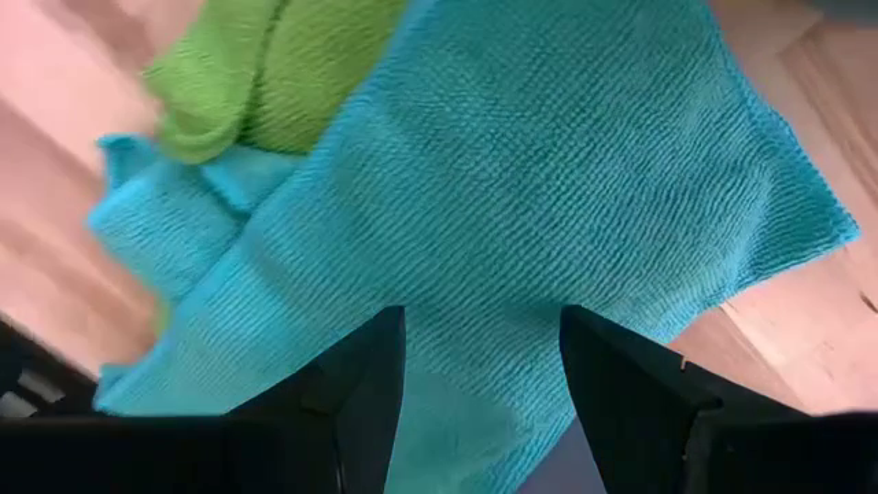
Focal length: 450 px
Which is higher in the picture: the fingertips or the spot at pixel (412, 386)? The fingertips are higher in the picture.
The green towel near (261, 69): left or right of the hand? I'd say left.
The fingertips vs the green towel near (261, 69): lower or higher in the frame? The fingertips are lower in the frame.
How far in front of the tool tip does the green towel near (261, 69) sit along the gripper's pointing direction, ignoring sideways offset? Approximately 0.037 meters.
